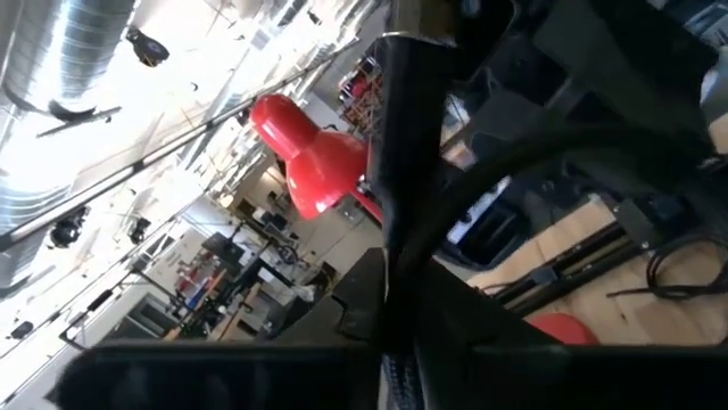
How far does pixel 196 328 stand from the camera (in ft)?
12.201

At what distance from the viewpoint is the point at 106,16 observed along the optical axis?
8.488ft

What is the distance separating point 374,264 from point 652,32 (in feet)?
0.430

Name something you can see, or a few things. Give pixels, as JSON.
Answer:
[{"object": "dark USB cable", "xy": [405, 171]}]

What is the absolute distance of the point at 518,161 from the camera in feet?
0.273

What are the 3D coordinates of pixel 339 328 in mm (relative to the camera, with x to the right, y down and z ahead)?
(-5, 20, 62)

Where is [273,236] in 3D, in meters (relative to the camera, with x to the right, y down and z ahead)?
(-1.258, 0.373, 4.986)

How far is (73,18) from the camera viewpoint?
96.89 inches

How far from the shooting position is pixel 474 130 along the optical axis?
15.9 centimetres

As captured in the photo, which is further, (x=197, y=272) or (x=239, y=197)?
(x=239, y=197)

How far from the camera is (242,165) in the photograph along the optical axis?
5275 mm

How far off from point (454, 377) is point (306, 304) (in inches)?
156.80

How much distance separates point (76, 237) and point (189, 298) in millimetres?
1367

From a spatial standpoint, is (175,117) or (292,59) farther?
(292,59)

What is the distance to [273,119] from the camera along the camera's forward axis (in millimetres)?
395

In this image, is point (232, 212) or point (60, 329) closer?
point (60, 329)

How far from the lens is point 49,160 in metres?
3.050

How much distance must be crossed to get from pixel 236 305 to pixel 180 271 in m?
0.975
